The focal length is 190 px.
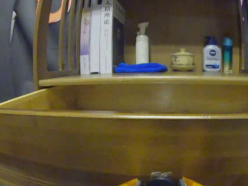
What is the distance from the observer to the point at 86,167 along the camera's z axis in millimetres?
162

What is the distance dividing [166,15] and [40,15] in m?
0.461

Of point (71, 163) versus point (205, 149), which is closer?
point (205, 149)

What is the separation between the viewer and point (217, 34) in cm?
59.2

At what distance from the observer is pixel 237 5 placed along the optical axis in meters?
0.535

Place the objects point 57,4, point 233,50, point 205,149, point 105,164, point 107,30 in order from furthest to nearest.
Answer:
1. point 57,4
2. point 233,50
3. point 107,30
4. point 105,164
5. point 205,149

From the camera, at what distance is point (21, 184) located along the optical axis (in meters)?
0.197

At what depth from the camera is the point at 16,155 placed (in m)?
0.190

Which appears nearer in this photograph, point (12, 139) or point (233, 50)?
point (12, 139)

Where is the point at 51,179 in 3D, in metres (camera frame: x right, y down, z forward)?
(-0.090, 0.108, 0.179)

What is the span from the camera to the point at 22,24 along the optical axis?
107.2 cm

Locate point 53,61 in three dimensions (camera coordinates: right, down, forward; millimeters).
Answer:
(-435, -223, 1060)

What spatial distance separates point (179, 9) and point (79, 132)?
650 mm

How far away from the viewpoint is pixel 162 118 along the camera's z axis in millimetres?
141

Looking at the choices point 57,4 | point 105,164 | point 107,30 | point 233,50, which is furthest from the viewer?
point 57,4

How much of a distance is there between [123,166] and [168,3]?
2.224 feet

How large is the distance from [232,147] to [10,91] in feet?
4.235

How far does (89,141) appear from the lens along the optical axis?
0.159 metres

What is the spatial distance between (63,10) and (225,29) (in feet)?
1.839

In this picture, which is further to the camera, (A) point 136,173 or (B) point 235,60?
(B) point 235,60

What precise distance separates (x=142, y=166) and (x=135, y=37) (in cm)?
60.6

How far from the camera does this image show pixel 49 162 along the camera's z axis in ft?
0.577

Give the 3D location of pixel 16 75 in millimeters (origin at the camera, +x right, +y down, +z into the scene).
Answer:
(-743, -151, 1098)
